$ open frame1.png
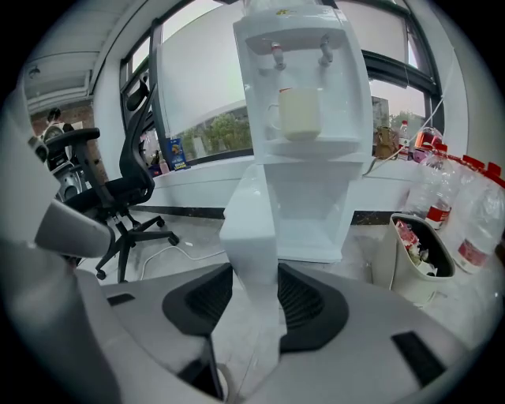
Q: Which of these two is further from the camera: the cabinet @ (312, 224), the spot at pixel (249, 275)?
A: Between the cabinet @ (312, 224) and the spot at pixel (249, 275), the greater distance from the camera belongs to the cabinet @ (312, 224).
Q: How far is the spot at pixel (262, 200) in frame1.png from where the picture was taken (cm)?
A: In camera coordinates, the spot at pixel (262, 200) in frame1.png has a depth of 12.5 centimeters.
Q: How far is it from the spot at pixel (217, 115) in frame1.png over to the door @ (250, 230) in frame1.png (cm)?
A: The door @ (250, 230) in frame1.png lies at a distance from the spot at pixel (217, 115) in frame1.png of about 110.8 centimeters.
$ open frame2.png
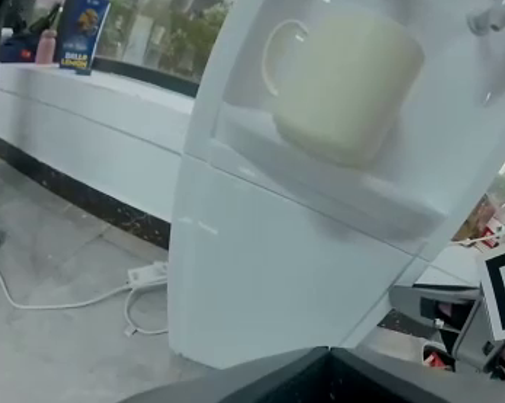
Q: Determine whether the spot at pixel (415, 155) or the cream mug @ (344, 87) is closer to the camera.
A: Between the spot at pixel (415, 155) and the cream mug @ (344, 87), the one closer to the camera is the cream mug @ (344, 87).
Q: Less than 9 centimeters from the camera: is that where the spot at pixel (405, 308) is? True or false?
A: False.
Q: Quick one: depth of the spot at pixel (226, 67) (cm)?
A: The spot at pixel (226, 67) has a depth from the camera of 18.7 centimeters.
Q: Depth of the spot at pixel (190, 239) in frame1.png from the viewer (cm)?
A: Measured from the camera, the spot at pixel (190, 239) in frame1.png is 68.5 centimeters away.
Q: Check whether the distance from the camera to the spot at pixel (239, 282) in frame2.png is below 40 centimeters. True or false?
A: True.
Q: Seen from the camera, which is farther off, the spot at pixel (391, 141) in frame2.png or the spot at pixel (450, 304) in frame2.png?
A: Looking at the spot at pixel (391, 141) in frame2.png and the spot at pixel (450, 304) in frame2.png, the one further back is the spot at pixel (391, 141) in frame2.png.
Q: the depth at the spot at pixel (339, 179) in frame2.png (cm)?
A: In camera coordinates, the spot at pixel (339, 179) in frame2.png has a depth of 16.4 centimeters.
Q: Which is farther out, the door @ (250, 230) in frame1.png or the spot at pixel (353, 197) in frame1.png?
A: From the camera's viewpoint, the farther of the door @ (250, 230) in frame1.png and the spot at pixel (353, 197) in frame1.png is the spot at pixel (353, 197) in frame1.png.
